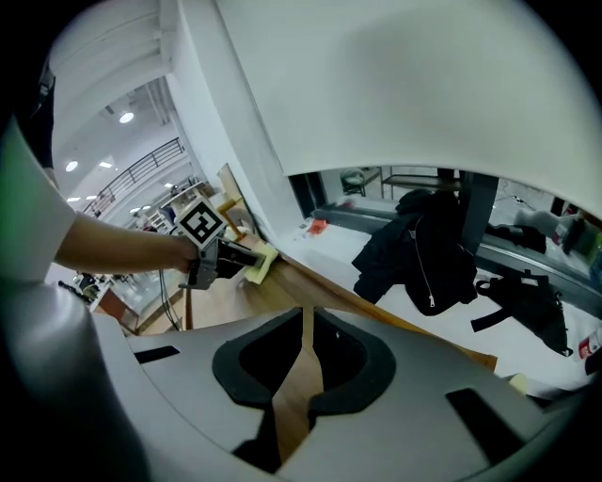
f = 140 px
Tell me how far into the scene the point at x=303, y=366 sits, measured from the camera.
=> 0.139 m
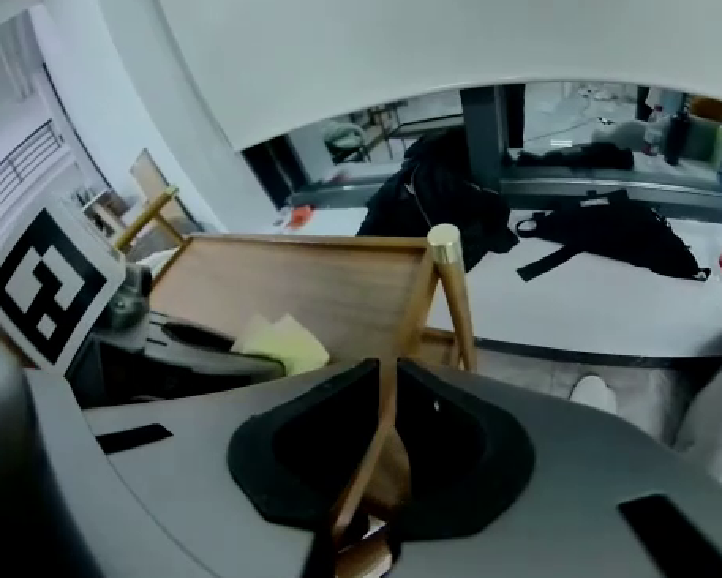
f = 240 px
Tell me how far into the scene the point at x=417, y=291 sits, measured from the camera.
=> 0.187 m
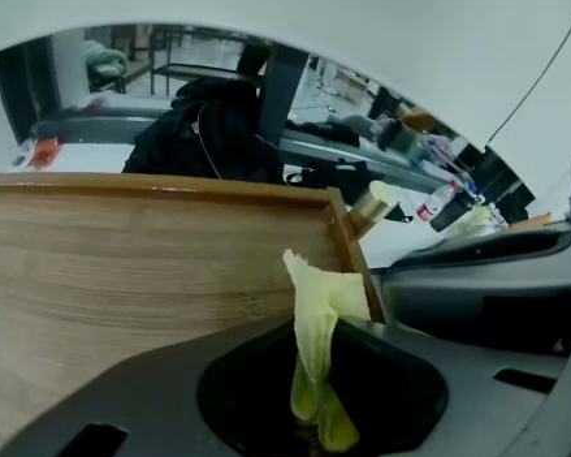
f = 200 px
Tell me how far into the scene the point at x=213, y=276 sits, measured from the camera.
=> 0.114 m
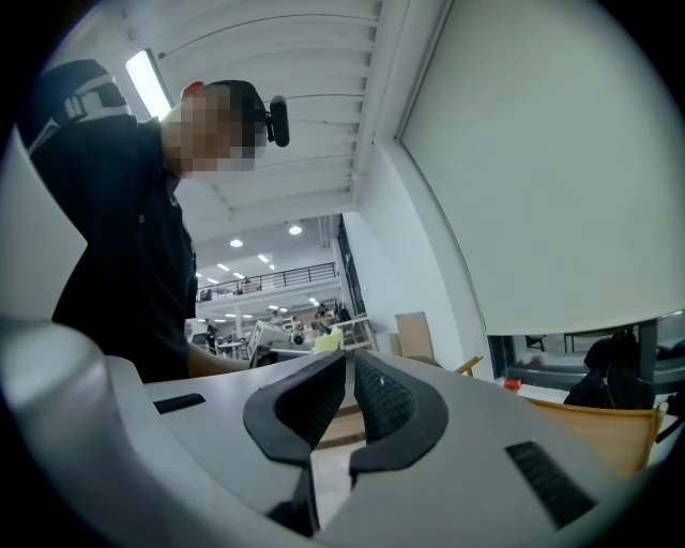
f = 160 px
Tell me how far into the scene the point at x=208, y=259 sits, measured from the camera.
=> 4.101 m
